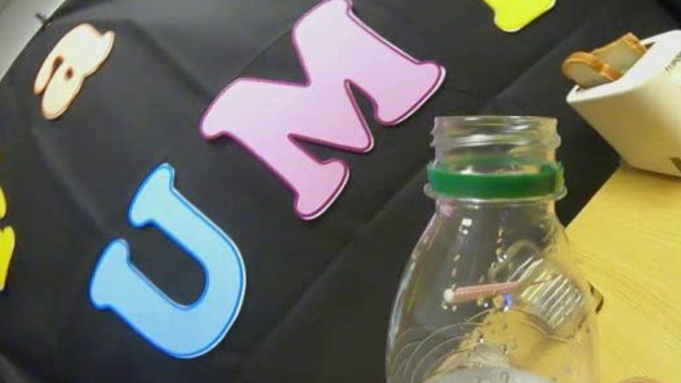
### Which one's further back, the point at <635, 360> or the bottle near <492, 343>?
Probably the point at <635, 360>.

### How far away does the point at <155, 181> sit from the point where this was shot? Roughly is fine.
Somewhere near 0.74 metres.

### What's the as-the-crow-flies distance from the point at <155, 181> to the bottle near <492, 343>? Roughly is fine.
I get 0.76 metres.

